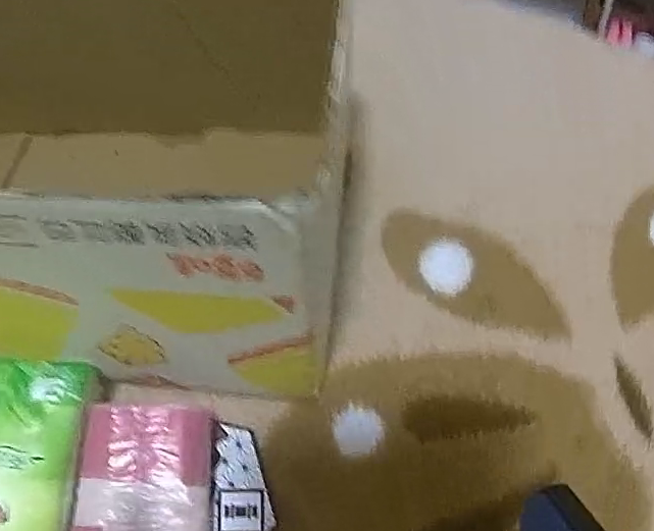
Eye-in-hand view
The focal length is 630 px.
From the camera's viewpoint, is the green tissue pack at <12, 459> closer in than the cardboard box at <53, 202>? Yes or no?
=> no
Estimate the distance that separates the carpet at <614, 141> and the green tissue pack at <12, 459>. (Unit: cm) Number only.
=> 34.9
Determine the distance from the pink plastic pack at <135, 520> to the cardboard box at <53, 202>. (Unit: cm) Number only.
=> 11.5
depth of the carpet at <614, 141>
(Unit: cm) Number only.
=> 34.3
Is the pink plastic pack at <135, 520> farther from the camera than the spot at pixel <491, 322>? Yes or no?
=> no
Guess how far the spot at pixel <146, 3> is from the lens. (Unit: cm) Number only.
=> 25.1
